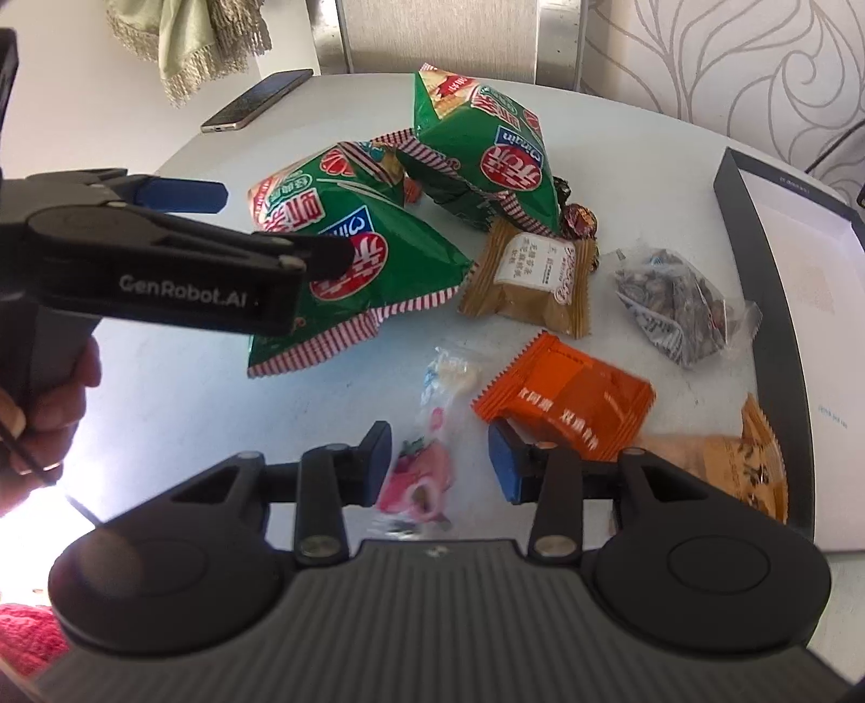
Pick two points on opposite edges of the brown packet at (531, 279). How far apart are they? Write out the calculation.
True size ~ 4.6 cm
Endpoints: (523, 321), (540, 235)
Size in the image = sqrt((540 - 523)**2 + (321 - 235)**2) = 88 px
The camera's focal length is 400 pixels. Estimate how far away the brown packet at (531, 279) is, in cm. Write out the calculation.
Distance from the camera = focal length * true size / size in the image = 400 * 4.6 / 88 = 20.9 cm
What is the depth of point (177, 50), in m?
0.33
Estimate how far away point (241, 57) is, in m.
0.39
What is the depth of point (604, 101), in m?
0.37
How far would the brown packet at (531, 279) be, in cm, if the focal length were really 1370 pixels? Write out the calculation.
Distance from the camera = focal length * true size / size in the image = 1370 * 4.6 / 88 = 71.6 cm
